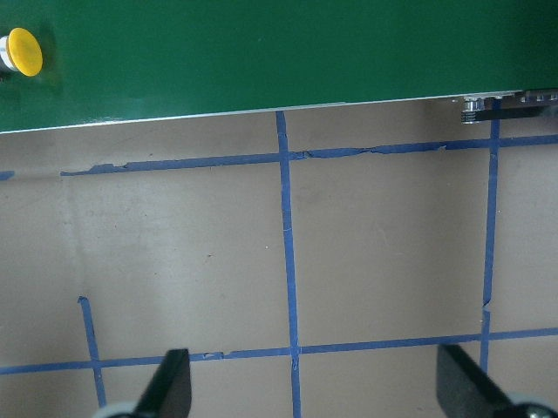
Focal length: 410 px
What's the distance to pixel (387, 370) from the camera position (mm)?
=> 509mm.
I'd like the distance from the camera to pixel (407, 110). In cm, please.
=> Around 44cm.
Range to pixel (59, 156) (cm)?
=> Estimated at 45cm.
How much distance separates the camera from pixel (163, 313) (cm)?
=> Looks like 49cm.
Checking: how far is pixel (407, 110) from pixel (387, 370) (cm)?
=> Approximately 32cm.
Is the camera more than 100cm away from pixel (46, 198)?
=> no
